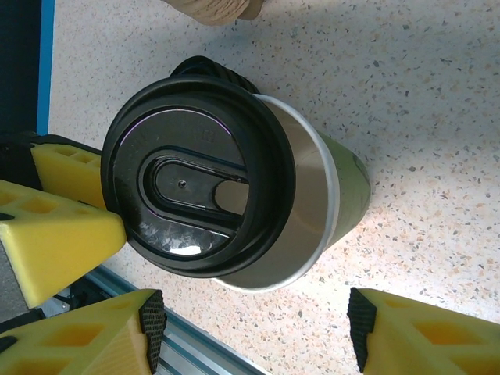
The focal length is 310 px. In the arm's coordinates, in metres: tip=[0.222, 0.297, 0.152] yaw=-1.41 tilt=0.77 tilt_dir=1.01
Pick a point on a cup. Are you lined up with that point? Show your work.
Cup: at (332, 195)
Where the gripper would land, going straight down: (305, 279)
Offset right in the image ≈ 0.013 m
Offset up in the image ≈ 0.033 m
Image right, in the arm's axes = (cos(yaw), sin(yaw)) = (cos(-1.41), sin(-1.41)) = (0.160, -0.987)
Image up, in the arm's axes = (-sin(yaw), cos(yaw)) = (0.987, 0.160)
Move = offset right × image right + offset up × image up = 0.013 × (0.160, -0.987) + 0.033 × (0.987, 0.160) = (0.035, -0.008) m
New position = tip + move = (0.222, 0.297) + (0.035, -0.008) = (0.257, 0.289) m
Length of the move = √(0.035² + (-0.008)²) = 0.036 m
Lined up (within 0.02 m)? 0.036 ≥ 0.02, so no
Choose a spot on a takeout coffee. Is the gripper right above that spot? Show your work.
Takeout coffee: at (344, 183)
Where the gripper would land, going straight down: (305, 279)
Offset right in the image ≈ 0.010 m
Offset up in the image ≈ 0.038 m
Image right, in the arm's axes = (cos(yaw), sin(yaw)) = (cos(-1.41), sin(-1.41)) = (0.160, -0.987)
Image up, in the arm's axes = (-sin(yaw), cos(yaw)) = (0.987, 0.160)
Move = offset right × image right + offset up × image up = 0.010 × (0.160, -0.987) + 0.038 × (0.987, 0.160) = (0.039, -0.004) m
New position = tip + move = (0.222, 0.297) + (0.039, -0.004) = (0.261, 0.293) m
Length of the move = √(0.039² + (-0.004)²) = 0.039 m
Lined up (within 0.02 m)? 0.039 ≥ 0.02, so no
